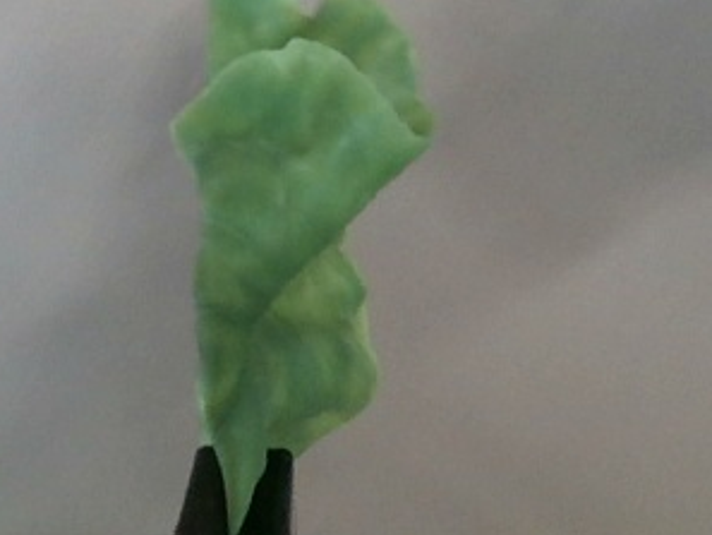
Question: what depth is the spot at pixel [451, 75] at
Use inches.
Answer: Somewhere near 9.8 inches.

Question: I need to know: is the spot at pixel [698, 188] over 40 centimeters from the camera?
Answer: no

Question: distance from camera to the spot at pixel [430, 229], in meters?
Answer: 0.267 meters or so.

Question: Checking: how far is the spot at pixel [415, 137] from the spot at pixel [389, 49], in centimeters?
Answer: Roughly 1.8 centimeters.

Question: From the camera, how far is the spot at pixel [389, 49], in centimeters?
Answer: 14.9 centimeters or so.

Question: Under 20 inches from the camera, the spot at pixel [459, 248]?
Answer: yes

